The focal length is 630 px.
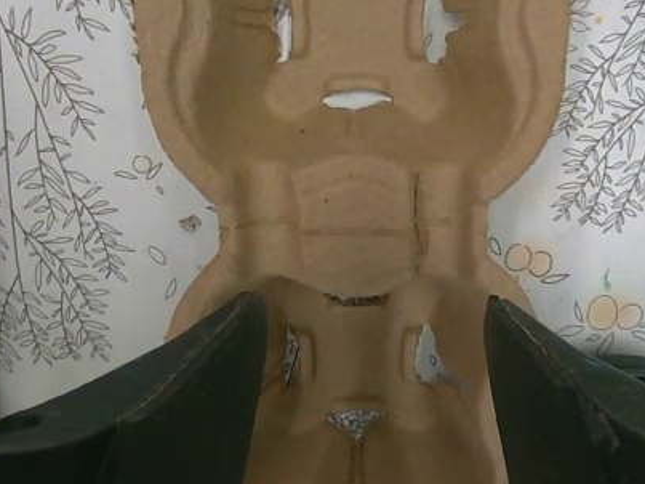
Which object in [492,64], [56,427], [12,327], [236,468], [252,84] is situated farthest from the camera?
[12,327]

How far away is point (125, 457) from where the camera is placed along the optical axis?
72 mm

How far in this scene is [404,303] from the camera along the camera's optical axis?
0.211 meters

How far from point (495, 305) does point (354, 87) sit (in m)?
0.090

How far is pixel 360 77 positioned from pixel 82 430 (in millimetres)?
145

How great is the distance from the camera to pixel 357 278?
0.166 m

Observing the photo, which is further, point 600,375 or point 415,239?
point 415,239

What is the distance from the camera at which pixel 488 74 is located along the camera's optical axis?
16.2 centimetres

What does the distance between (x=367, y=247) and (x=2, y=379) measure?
0.147 m

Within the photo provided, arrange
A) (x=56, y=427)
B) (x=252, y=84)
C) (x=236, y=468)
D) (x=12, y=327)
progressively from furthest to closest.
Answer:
(x=12, y=327), (x=252, y=84), (x=236, y=468), (x=56, y=427)

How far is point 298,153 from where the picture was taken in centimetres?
17.4

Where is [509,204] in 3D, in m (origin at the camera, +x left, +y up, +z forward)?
(-0.062, 0.012, 0.202)

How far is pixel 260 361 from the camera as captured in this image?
146mm

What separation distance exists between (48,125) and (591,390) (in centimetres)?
18.2

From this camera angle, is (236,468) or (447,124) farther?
(447,124)

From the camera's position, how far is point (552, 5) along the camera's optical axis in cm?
14.5

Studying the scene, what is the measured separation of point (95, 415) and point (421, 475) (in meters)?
0.147

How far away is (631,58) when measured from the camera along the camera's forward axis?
7.37 inches

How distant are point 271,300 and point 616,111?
0.127m

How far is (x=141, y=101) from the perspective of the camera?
201 mm

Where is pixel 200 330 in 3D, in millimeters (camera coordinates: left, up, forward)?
(22, -16, 118)

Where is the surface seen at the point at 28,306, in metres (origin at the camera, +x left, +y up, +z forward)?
(0.099, -0.022, 0.222)
